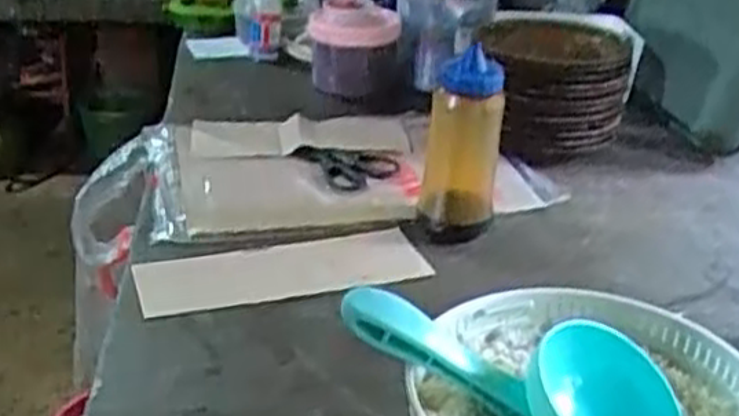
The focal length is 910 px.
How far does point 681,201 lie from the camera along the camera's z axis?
1.010 m

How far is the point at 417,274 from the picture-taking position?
846 millimetres

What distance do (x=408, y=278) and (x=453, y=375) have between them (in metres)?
0.304

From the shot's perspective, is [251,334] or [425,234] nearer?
[251,334]

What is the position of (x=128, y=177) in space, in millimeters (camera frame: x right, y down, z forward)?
(-436, -56, 1633)

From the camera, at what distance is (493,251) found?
892 mm

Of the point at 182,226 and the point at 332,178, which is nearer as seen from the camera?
the point at 182,226

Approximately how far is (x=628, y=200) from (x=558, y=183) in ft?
0.257

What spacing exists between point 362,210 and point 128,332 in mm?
306

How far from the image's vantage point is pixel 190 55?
1.482 metres

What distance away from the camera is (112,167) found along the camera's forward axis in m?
1.643

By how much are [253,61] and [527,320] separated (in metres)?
0.955

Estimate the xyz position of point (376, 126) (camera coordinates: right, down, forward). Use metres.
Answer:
(0.009, -0.107, 1.183)

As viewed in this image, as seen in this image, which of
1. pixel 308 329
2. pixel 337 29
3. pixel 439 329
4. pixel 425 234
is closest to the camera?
pixel 439 329

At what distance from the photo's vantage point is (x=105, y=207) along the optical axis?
5.733 feet

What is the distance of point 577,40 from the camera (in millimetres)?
1220

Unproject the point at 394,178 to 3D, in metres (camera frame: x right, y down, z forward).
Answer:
(0.028, -0.033, 1.022)

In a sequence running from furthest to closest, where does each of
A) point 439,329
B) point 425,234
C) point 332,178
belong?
point 332,178 → point 425,234 → point 439,329

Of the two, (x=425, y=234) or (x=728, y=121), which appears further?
(x=728, y=121)

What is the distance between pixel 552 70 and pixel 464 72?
0.188m

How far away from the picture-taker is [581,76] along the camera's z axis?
3.407 feet

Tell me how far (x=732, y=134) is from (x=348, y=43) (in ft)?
1.673

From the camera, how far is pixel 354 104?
1.322 m
